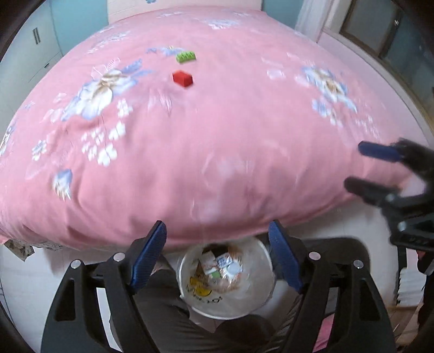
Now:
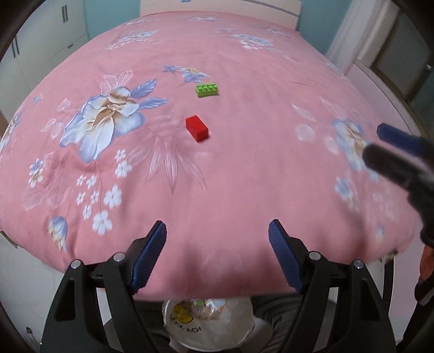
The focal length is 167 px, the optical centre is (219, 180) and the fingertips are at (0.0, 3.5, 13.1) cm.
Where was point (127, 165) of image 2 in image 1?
[128, 108]
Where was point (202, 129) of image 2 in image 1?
[187, 77]
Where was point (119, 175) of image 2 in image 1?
[122, 115]
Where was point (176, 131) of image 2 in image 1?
[166, 84]
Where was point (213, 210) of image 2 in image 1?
[206, 122]
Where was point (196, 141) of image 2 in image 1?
[183, 87]
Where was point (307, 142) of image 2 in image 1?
[279, 80]
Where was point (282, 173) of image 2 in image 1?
[261, 97]
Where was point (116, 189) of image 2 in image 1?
[120, 125]
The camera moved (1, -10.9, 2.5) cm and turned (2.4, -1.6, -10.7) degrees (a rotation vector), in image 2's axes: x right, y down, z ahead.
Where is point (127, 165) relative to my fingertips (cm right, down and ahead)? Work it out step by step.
In image 1: (128, 108)
Lens distortion: too large to triangulate
Depth by eye ≈ 20.2 cm
Right of the camera ≈ -12.5 cm
Down from the camera ≈ -2.1 cm
From the fingertips = (right, down, depth) − fingertips = (-12.5, -2.1, 20.2) − (0.0, 3.5, 13.1) = (-12.5, -5.6, 7.1) cm
Between the fingers? no
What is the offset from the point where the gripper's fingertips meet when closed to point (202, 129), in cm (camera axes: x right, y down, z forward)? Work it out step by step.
In image 1: (187, 77)
Lens distortion: too large to triangulate
Depth by eye ≈ 24.3 cm
Right of the camera ≈ -2.5 cm
Down from the camera ≈ -7.7 cm
From the fingertips = (right, down, depth) − fingertips = (-2.5, -7.7, 24.3) − (0.0, 3.5, 13.1) = (-2.5, -11.2, 11.2) cm
Between the fingers? no
